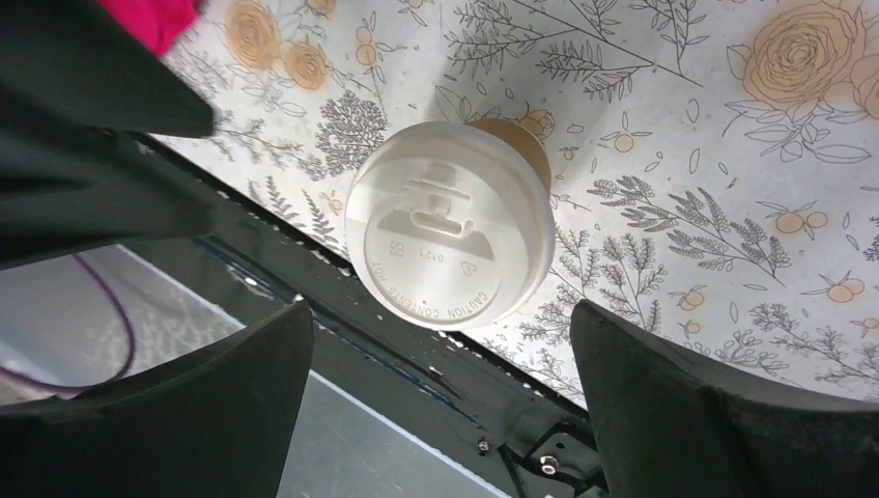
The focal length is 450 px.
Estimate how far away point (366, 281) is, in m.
0.195
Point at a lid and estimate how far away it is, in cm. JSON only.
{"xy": [450, 228], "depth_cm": 17.2}
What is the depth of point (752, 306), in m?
0.245
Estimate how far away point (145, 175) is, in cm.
12.0
